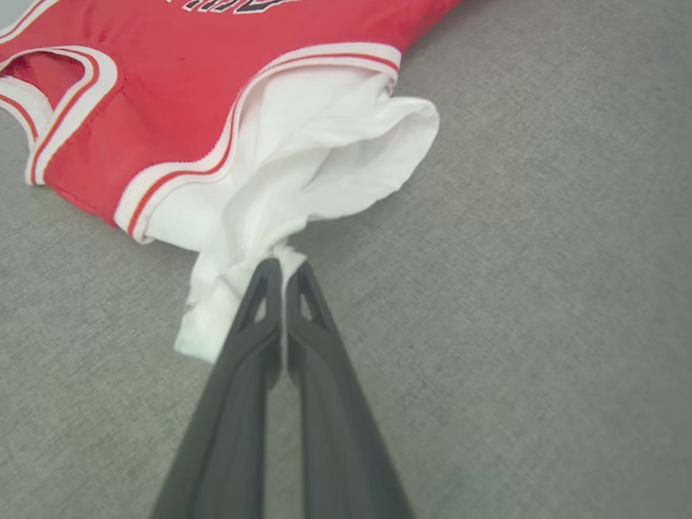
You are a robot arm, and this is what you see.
* **the point at (122,487) z distance from camera (cm):** 13
* **the point at (214,110) distance from viewpoint (cm):** 19
* **depth to the point at (85,488) (cm):** 13
